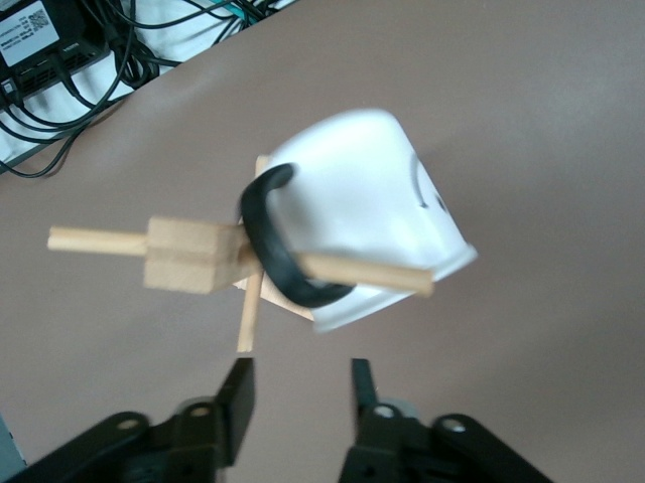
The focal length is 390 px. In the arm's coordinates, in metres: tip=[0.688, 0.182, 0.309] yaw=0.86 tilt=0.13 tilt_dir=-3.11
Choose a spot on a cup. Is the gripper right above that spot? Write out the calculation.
Cup: at (367, 216)
Going straight down, the gripper lands at: (341, 299)
Error right in the image ≈ 0.029 m
Error up in the image ≈ 0.075 m
Image right, in the arm's axes = (cos(yaw), sin(yaw)) = (cos(0.86), sin(0.86)) = (0.652, 0.758)
Image up, in the arm's axes = (-sin(yaw), cos(yaw)) = (-0.758, 0.652)
Move = error right × image right + error up × image up = 0.029 × (0.652, 0.758) + 0.075 × (-0.758, 0.652) = (-0.038, 0.071) m
New position = tip + move = (0.688, 0.182) + (-0.038, 0.071) = (0.650, 0.253) m
Length of the move = √((-0.038)² + 0.071²) = 0.081 m
Lined up (within 0.02 m)? 0.081 ≥ 0.02, so no
